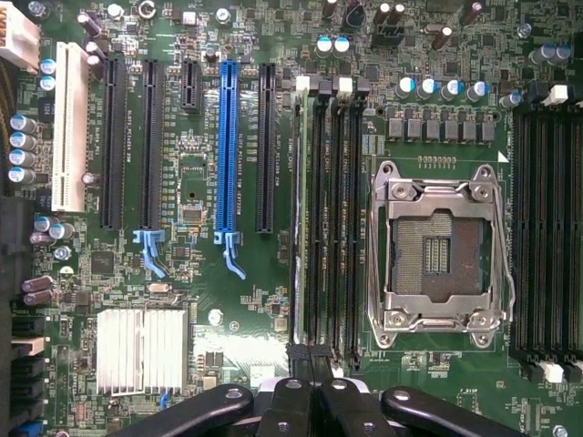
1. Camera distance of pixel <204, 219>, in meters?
0.195
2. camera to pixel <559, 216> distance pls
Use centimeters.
20.0
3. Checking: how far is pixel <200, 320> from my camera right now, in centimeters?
19.4
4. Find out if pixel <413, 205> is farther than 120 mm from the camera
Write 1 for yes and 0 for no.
1
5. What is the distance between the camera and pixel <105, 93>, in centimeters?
18.5
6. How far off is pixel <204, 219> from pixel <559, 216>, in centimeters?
19.9
